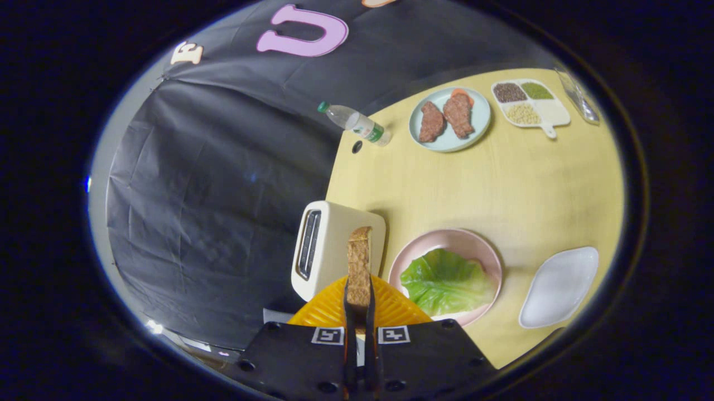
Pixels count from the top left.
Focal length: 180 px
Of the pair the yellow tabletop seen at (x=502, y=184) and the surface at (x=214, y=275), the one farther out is the surface at (x=214, y=275).
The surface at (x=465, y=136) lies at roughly 285 mm from the camera.
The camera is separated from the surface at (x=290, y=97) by 624 mm.
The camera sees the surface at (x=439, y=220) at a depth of 312 mm.
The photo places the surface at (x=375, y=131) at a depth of 449 mm.
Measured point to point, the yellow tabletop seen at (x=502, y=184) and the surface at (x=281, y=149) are 857 mm apart.
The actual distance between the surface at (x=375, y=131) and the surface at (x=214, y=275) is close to 1024 mm.
